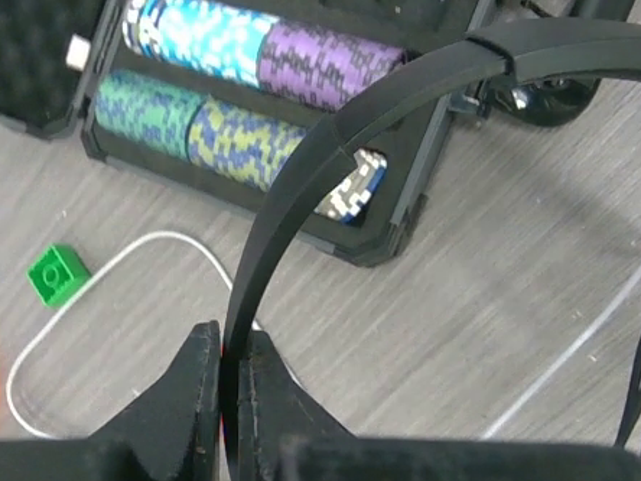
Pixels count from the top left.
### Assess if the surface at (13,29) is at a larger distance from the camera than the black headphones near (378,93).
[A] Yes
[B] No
A

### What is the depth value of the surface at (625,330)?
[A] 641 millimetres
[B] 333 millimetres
B

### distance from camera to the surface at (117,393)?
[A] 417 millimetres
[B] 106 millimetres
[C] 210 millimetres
A

